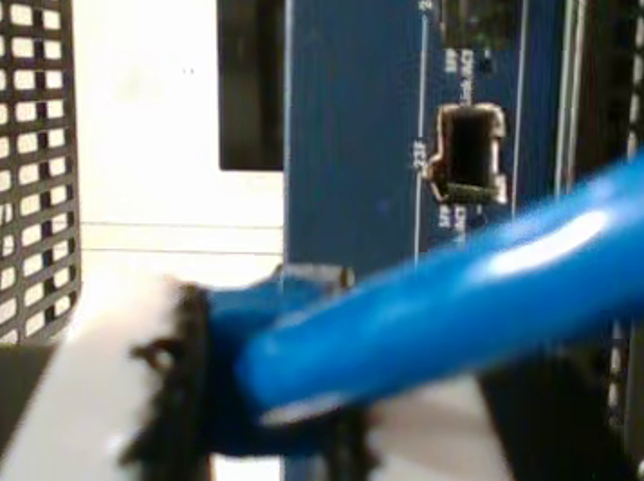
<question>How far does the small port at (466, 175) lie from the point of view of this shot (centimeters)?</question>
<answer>18.3</answer>
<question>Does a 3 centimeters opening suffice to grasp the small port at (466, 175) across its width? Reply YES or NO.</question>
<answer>YES</answer>
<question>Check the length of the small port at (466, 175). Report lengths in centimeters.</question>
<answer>1.6</answer>
